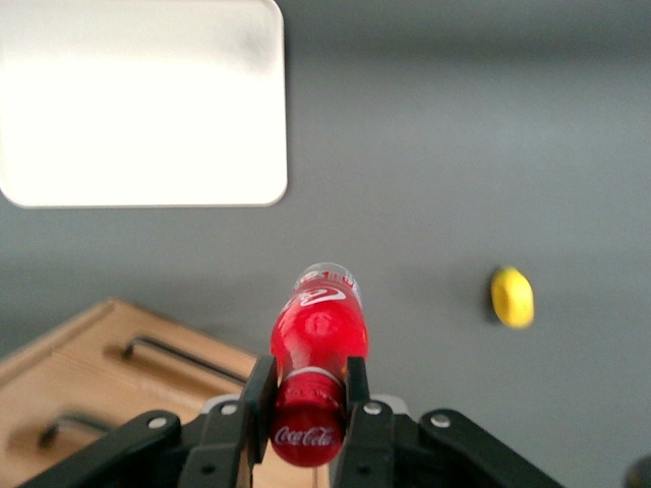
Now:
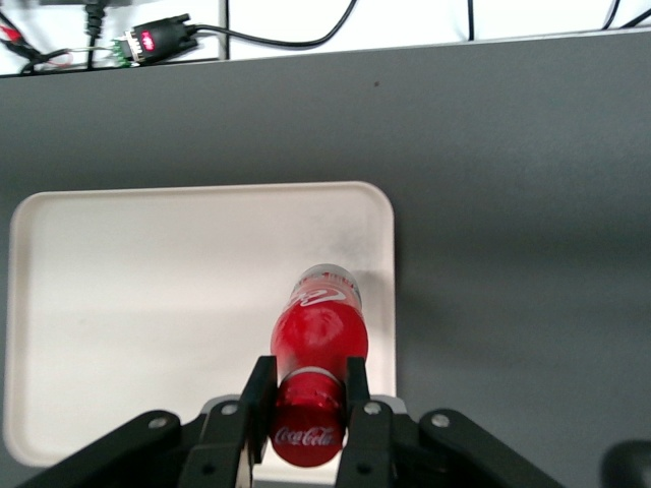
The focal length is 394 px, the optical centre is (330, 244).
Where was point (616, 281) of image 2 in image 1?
[425, 72]
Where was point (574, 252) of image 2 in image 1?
[401, 52]
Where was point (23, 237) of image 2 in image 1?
out of view
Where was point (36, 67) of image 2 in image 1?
out of view
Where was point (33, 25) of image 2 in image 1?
out of view
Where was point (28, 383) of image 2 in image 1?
[10, 149]
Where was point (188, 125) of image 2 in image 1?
out of view
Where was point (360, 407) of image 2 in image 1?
on the gripper
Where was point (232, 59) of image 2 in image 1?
out of view
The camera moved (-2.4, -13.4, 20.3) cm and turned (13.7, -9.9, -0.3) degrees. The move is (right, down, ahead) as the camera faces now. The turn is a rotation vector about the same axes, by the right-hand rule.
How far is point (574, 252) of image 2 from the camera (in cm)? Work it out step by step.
In image 1: (401, 52)
Lens distortion: small
With the camera's turn undone = (401, 52) rotated by (-13.7, 9.9, 0.3) degrees = (466, 153)
Disparity in x = 466 - 574 = -108 px
Pixels from centre = 466 - 330 = 136 px
Depth = (focal length · move right - pixels from centre · move ahead) / disparity = (394 · (-2.4) - 136 · 20.3) / (-108) = (-945.6 - 2760.8) / (-108) = -3706.4 / (-108) = 34.3 cm
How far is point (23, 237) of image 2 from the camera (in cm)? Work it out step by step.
In image 1: out of view, so can't triangulate
Depth by eye ≈ 39.3 cm
